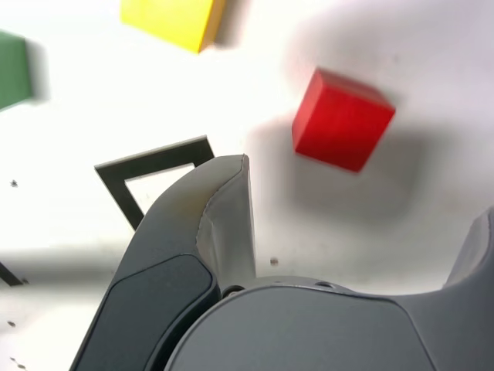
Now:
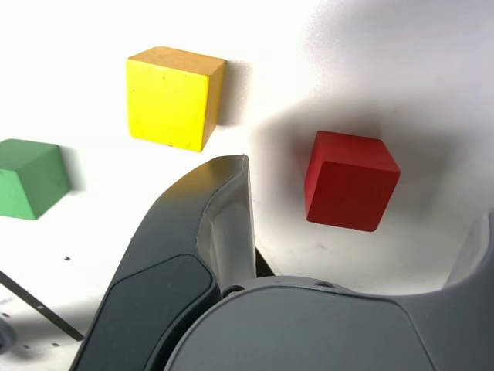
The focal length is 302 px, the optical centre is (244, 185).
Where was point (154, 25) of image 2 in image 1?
out of view
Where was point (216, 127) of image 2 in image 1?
[214, 43]
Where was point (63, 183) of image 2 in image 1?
[23, 86]
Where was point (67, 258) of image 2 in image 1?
[13, 183]
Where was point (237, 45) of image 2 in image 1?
out of view
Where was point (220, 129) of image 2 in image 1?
[217, 47]
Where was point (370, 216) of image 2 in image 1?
[357, 154]
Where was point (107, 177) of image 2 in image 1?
[78, 87]
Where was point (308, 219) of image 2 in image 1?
[296, 149]
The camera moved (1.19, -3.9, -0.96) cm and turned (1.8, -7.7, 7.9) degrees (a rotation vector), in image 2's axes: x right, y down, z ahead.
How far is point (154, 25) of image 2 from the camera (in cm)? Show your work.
Same point in image 1: out of view, so can't triangulate
Depth by eye ≈ 16.6 cm
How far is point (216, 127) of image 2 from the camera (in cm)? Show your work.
Same point in image 1: (214, 43)
Lens distortion: small
With the camera's turn undone = (214, 43) rotated by (-1.8, 7.7, -7.9) degrees = (237, 58)
Disparity in y = 58 − 127 = -69 px
Pixels from centre = 58 − 185 = -127 px
Depth = (focal length × move down − pixels from centre × move ahead) ÷ disparity = (302 × (-3.9) − (-127) × (-0.96)) ÷ (-69) = (-1177.8 − 121.92) ÷ (-69) = -1299.72 ÷ (-69) = 18.8 cm
